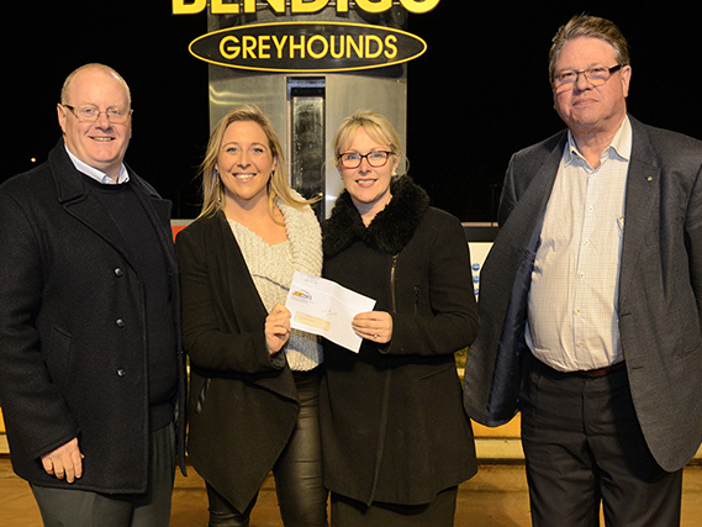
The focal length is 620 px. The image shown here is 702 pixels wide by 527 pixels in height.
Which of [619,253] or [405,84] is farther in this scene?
[405,84]

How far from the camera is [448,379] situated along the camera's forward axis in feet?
7.56

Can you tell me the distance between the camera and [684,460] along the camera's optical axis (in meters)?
2.17

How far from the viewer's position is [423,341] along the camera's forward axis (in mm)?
2145

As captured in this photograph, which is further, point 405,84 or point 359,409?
point 405,84

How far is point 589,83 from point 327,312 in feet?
3.96

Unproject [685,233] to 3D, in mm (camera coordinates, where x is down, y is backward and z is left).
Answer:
(-103, -2149, -1159)

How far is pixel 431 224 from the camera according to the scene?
2.28 metres

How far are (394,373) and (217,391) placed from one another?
2.12 ft

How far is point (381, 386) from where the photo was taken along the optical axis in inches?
88.3

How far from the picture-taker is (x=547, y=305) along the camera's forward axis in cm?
229

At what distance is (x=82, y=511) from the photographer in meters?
1.96

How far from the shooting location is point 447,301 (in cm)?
222

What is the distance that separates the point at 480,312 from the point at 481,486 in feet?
8.05

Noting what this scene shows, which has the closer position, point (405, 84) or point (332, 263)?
point (332, 263)

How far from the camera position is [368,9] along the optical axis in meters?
5.89

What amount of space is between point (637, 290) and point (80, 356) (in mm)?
1826

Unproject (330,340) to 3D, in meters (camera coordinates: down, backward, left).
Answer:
(0.27, -2.15, 0.07)

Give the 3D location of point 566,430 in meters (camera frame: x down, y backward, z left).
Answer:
(0.62, -2.31, -0.80)

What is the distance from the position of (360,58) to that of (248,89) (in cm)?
113

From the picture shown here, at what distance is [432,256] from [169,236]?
96cm
